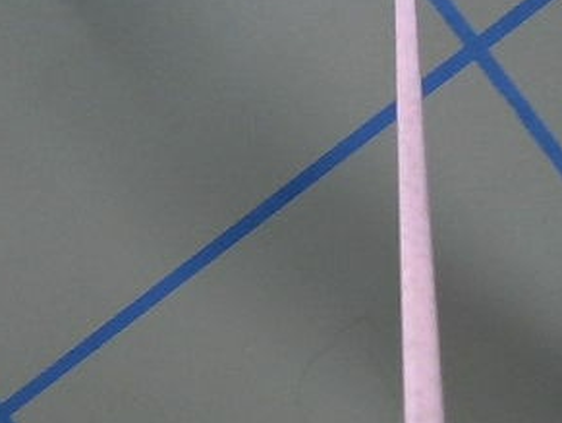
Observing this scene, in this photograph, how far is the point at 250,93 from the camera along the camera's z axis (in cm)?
55.5

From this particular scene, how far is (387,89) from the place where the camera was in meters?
0.54

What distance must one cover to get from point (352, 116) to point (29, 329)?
25.7 cm

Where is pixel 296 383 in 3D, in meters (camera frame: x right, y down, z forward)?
(0.010, 0.109, 0.571)

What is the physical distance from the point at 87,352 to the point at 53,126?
0.489ft

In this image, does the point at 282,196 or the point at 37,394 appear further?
the point at 37,394

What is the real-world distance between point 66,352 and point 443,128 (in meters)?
0.29

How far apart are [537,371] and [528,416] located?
2.9cm

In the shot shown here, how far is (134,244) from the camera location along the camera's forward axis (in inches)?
22.99

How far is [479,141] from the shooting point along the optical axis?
52.7cm

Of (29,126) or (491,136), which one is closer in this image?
(491,136)

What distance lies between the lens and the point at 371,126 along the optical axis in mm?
540

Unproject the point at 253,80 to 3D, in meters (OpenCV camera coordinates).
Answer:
(-0.017, -0.081, 0.553)

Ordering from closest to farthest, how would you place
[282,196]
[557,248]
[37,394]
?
[557,248] → [282,196] → [37,394]

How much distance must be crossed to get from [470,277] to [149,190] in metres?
0.21

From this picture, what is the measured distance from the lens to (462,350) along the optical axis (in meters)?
0.54

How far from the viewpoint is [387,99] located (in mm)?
536

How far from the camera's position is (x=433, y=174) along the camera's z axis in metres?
0.54

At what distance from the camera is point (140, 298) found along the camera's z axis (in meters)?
0.59

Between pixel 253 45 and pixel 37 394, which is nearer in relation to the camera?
pixel 253 45

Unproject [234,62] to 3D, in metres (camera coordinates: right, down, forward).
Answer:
(-0.028, -0.092, 0.554)

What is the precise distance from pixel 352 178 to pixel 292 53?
8.5cm

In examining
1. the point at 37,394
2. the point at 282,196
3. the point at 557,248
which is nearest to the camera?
the point at 557,248
